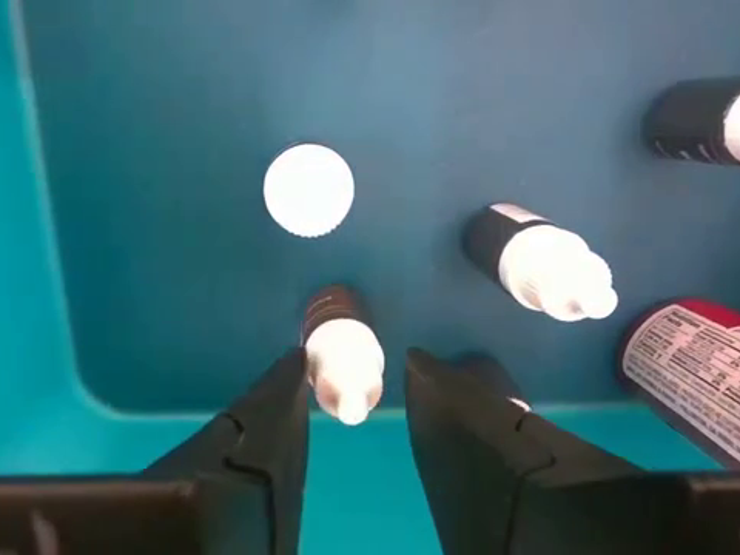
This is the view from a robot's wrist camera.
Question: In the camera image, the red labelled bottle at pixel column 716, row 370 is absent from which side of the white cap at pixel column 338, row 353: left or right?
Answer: left

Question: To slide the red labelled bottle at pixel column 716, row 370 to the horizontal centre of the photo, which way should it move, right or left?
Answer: left

